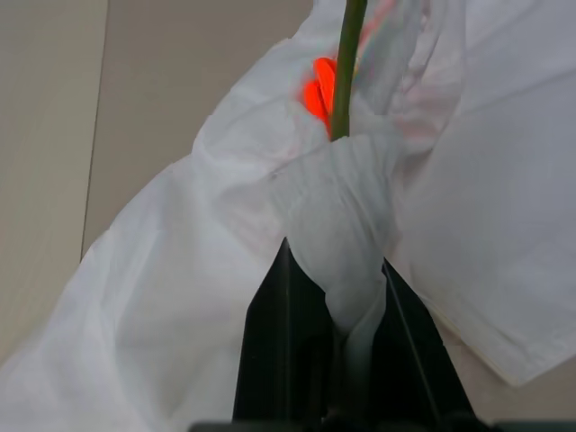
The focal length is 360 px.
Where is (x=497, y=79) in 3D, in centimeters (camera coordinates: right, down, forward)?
(10.0, -6.6, 16.7)

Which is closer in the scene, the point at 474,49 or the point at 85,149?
the point at 474,49

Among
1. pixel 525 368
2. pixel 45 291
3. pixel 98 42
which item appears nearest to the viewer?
pixel 525 368

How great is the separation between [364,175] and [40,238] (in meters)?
0.297

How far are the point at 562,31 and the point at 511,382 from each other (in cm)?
15.9

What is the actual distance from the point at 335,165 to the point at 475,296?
0.381 feet

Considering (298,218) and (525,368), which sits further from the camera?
(525,368)

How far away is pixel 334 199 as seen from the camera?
0.204 ft

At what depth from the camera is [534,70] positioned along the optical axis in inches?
6.49

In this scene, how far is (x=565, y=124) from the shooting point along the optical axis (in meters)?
0.155

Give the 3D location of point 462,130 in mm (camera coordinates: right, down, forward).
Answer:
(81, -41, 164)

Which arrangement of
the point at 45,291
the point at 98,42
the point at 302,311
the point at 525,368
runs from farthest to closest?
the point at 98,42, the point at 45,291, the point at 525,368, the point at 302,311

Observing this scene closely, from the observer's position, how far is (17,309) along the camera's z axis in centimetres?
25.9

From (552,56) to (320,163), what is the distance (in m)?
0.168

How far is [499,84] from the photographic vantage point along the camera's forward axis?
0.547 feet

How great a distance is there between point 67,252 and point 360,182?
263 mm

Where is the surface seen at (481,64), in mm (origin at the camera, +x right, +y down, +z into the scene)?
(92, -73, 166)

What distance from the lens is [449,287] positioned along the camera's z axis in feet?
0.492

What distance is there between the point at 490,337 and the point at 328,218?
0.385ft

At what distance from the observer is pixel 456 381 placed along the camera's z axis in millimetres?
58

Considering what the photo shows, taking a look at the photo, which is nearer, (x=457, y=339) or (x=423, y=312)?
(x=423, y=312)

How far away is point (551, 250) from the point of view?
143mm

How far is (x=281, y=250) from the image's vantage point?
0.069 m
